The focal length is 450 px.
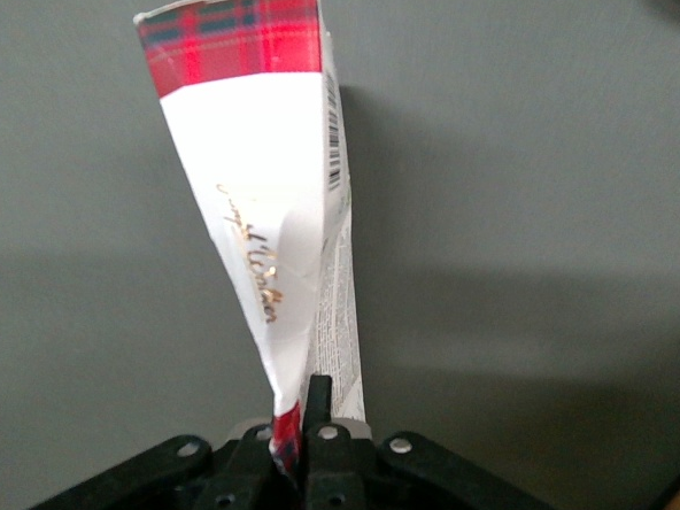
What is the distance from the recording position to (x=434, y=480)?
0.096m

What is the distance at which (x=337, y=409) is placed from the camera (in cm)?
15.7

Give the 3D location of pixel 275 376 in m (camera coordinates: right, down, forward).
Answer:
(-0.016, 0.029, 0.108)

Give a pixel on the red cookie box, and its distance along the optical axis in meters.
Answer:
(271, 218), 0.103 meters

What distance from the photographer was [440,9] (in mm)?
190

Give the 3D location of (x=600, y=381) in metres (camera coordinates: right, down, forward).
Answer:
(0.129, 0.063, 0.220)

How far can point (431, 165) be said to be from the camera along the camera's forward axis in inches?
8.08

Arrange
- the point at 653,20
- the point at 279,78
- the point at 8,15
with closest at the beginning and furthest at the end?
the point at 279,78 → the point at 653,20 → the point at 8,15

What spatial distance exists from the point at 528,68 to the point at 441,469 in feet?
0.555

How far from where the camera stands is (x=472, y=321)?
22.0 centimetres

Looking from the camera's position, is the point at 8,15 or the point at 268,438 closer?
the point at 268,438

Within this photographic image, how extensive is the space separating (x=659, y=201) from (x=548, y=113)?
0.064 m

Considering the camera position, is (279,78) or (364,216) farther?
(364,216)

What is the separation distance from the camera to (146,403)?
250 millimetres

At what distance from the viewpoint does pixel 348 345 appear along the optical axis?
188 millimetres

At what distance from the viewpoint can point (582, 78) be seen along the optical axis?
19.1 cm

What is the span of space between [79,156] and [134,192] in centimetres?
3.3

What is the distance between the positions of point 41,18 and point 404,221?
0.646ft
